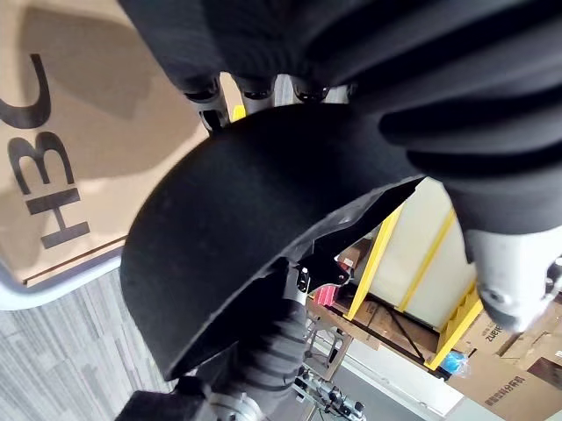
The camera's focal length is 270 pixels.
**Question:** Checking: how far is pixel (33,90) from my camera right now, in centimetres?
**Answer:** Somewhere near 18.6 cm.

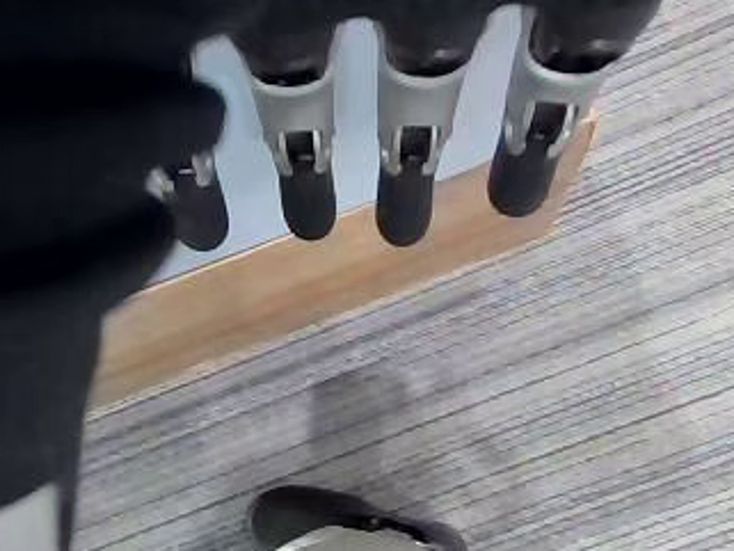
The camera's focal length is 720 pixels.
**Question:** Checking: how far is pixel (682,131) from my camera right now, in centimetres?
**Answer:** Somewhere near 72.0 cm.

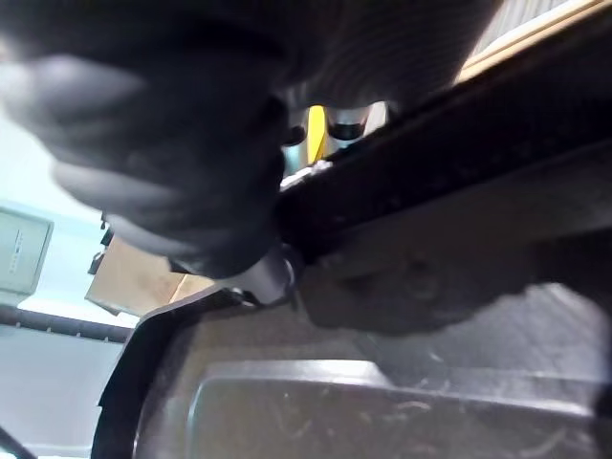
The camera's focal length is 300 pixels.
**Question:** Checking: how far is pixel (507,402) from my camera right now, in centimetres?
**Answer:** Somewhere near 6.6 cm.

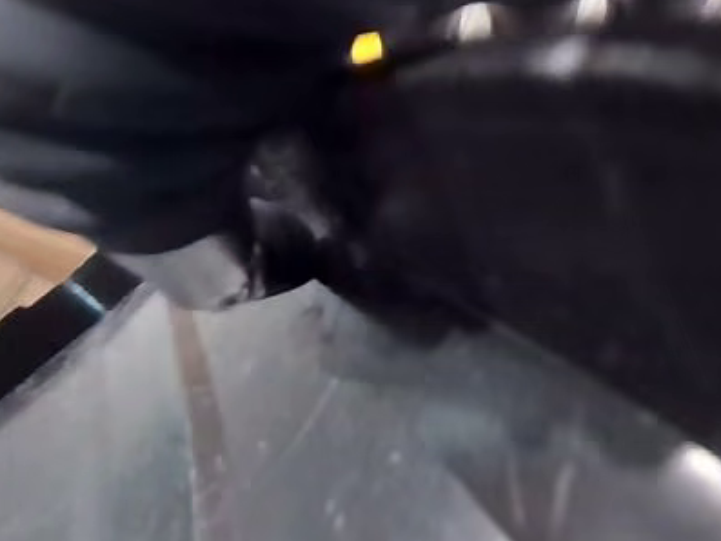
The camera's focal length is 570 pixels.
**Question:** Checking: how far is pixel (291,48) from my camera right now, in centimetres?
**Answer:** Somewhere near 5.6 cm.

